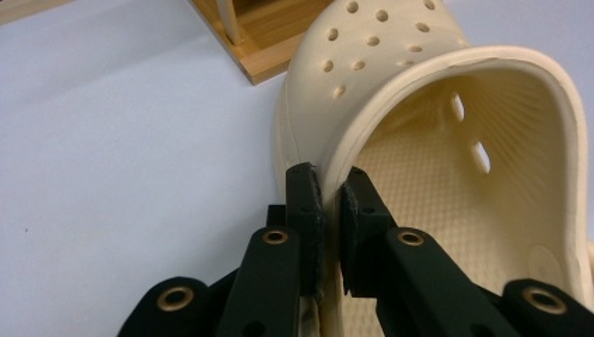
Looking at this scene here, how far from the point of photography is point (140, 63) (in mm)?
239

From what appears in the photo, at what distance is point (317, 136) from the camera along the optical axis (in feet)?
0.40

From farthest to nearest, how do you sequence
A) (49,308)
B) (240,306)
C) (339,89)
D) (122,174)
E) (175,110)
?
(175,110)
(122,174)
(49,308)
(339,89)
(240,306)

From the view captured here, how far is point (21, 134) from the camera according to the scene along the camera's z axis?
21.0 cm

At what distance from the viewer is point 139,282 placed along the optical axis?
158mm

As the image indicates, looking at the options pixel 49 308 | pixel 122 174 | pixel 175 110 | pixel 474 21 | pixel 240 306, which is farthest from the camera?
pixel 474 21

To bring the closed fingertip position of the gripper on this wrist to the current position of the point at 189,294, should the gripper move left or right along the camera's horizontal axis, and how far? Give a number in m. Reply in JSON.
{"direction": "left", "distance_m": 0.030}

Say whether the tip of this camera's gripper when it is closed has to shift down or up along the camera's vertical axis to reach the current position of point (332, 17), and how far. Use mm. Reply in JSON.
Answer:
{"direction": "up", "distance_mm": 82}

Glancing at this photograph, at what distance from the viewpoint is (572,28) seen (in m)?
0.24

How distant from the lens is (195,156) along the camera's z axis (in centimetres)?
19.4

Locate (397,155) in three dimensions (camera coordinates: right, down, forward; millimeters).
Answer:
(60, -8, 183)

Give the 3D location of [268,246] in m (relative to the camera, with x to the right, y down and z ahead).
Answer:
(-0.006, 0.017, 0.068)

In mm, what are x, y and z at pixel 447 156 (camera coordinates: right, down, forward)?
(87, -7, 176)

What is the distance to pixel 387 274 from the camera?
0.07 metres

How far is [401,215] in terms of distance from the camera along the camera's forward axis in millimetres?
170

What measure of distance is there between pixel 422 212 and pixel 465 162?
0.124 ft

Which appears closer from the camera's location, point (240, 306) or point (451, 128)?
point (240, 306)

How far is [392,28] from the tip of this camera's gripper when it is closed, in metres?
0.08

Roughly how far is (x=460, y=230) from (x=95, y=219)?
0.676 feet

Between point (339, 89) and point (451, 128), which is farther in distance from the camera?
point (451, 128)

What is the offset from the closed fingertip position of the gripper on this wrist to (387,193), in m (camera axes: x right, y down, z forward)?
(0.042, 0.007, 0.062)

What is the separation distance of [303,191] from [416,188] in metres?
0.11

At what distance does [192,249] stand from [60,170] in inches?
4.25

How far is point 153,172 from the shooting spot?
19.0 centimetres

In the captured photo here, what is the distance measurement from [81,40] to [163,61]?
3.29 inches

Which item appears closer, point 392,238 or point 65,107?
point 392,238

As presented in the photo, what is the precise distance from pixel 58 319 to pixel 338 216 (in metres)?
0.16
